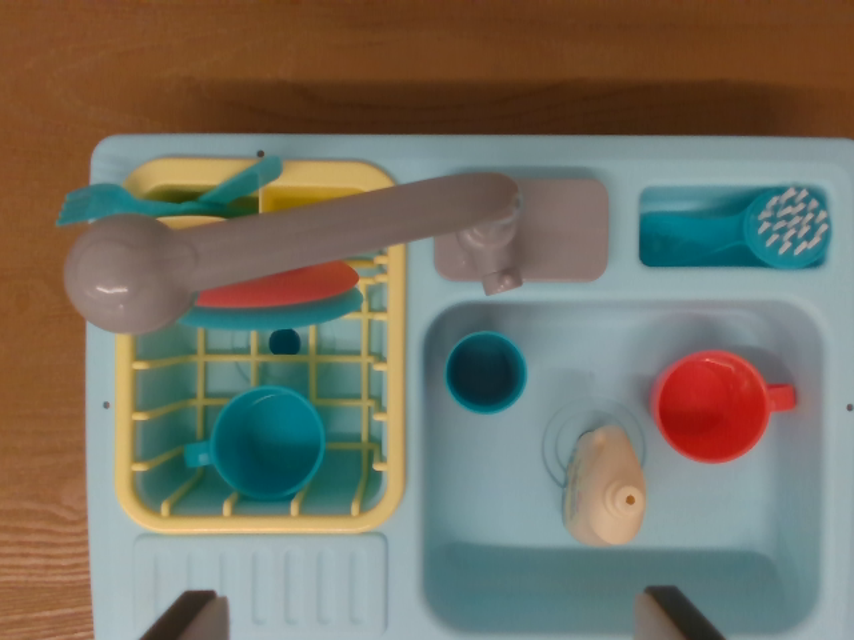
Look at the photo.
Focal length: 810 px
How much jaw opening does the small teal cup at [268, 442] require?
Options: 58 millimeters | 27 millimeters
58 millimeters
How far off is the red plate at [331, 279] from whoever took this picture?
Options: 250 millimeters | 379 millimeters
379 millimeters
